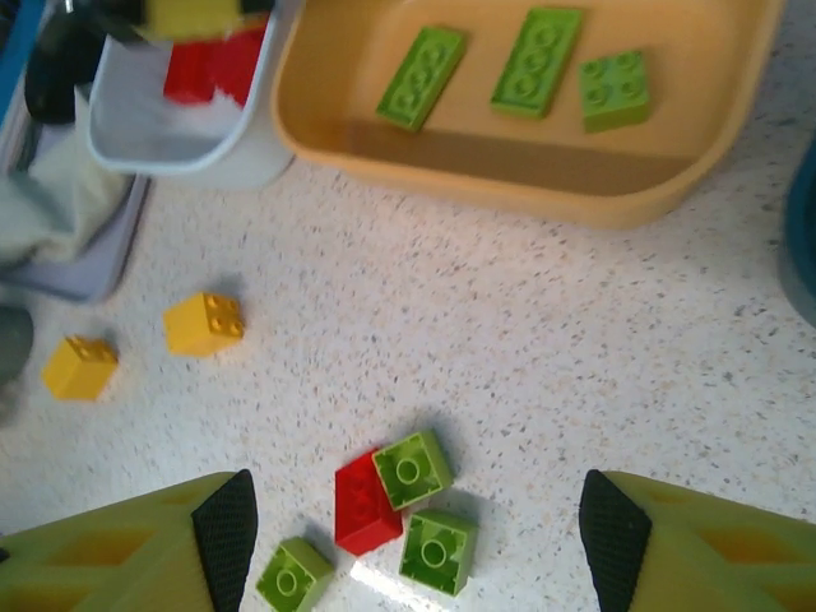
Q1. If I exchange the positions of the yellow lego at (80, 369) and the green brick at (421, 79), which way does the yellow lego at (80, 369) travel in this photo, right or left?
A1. right

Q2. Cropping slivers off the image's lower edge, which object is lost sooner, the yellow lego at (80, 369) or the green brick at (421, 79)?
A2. the yellow lego

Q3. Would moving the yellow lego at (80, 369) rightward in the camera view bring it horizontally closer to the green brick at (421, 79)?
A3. yes

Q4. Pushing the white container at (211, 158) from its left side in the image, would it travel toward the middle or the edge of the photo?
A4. the middle

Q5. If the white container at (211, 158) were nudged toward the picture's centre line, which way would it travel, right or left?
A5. right

